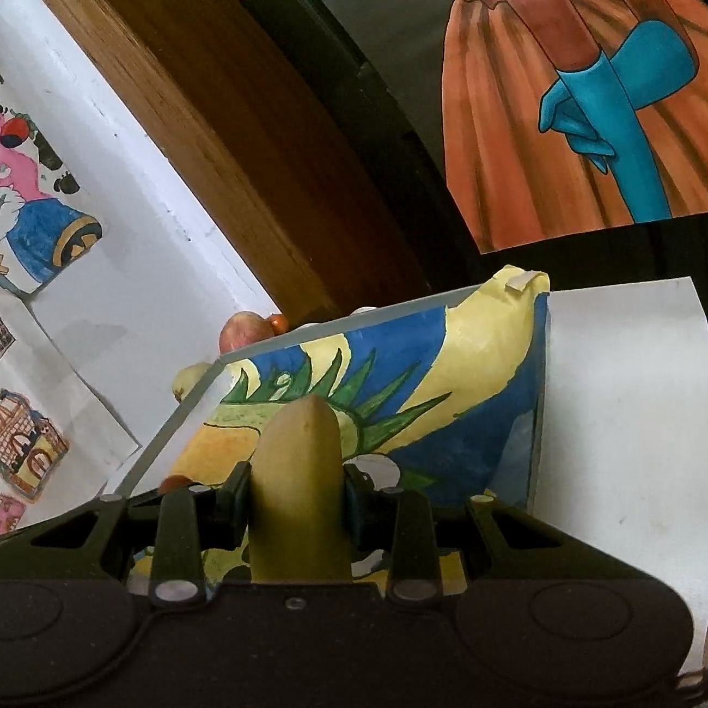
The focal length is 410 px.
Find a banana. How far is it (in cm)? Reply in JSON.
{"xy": [299, 542], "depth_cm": 10.6}
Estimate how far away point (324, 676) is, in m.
0.040
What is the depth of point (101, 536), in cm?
6.8
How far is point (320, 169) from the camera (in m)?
0.462
